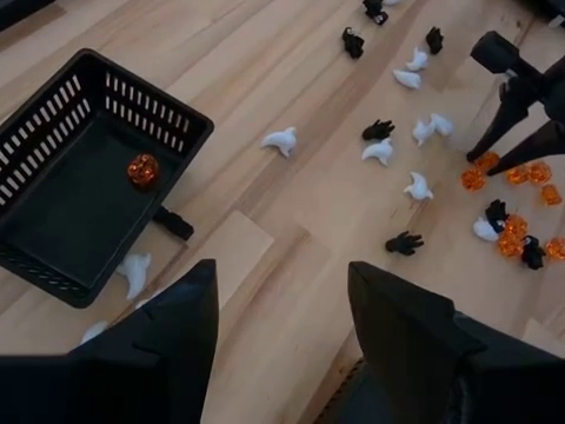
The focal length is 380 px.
Input: From this vantage point, how far off is point (317,64)?
[A] 19.4 centimetres
[B] 179.6 centimetres
[C] 85.5 centimetres
[D] 40.7 centimetres
Output: D
Input: From this vantage point, how far off is point (84,152)?
[A] 9.7 centimetres
[B] 16.9 centimetres
[C] 29.5 centimetres
[D] 5.6 centimetres
Output: C
Input: From this vantage point, how far off is point (301,201)?
[A] 66.1 centimetres
[B] 34.1 centimetres
Output: B
Input: From this vantage point, how far off is point (467,219)?
[A] 26.4 centimetres
[B] 39.0 centimetres
Output: B
Input: From this vantage point, how far off is point (447,333)?
[A] 6.7 centimetres
[B] 14.6 centimetres
Output: A
Input: From this vantage point, how far off is point (346,104)?
[A] 67.6 centimetres
[B] 39.8 centimetres
Output: B
Input: the depth at point (549,240)?
[A] 19.1 centimetres
[B] 41.2 centimetres
Output: B
Input: Measure how far point (346,104) and point (84,152) are from each other.
[A] 25.5 centimetres
[B] 39.2 centimetres
Output: A
